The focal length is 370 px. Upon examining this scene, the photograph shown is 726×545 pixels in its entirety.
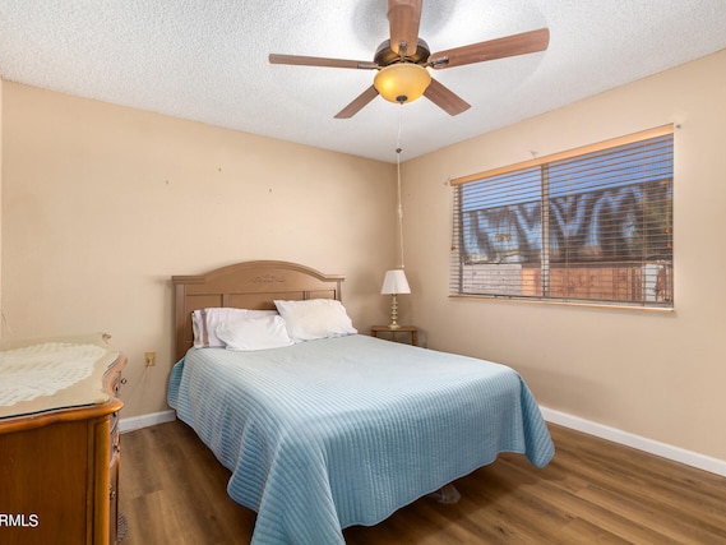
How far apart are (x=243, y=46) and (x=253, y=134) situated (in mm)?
1362

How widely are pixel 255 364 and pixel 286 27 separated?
6.29 feet

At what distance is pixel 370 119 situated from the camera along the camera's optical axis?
3.11m

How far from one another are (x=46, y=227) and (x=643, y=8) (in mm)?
3742

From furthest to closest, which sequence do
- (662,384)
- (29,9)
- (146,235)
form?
(146,235), (662,384), (29,9)

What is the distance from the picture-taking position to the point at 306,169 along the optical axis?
12.3 ft

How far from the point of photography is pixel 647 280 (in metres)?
2.54

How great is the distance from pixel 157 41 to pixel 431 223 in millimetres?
2797

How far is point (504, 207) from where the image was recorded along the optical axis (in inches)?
132

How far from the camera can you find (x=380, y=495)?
1592 millimetres

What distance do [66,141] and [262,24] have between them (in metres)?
1.76

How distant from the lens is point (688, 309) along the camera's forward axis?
2348 millimetres

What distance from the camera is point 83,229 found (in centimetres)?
267

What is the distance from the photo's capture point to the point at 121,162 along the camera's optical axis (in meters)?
2.81

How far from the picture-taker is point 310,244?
148 inches

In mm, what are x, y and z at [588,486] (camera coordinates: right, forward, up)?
(1246, 2089, -1185)

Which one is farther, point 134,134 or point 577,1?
point 134,134

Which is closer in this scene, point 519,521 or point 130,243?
point 519,521

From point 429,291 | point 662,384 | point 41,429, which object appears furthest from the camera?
point 429,291

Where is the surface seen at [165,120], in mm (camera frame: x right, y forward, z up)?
(-1596, 2986, 1223)

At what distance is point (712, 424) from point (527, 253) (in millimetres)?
1574

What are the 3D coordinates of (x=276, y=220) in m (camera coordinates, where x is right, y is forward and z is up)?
(-0.83, 3.54, 0.50)
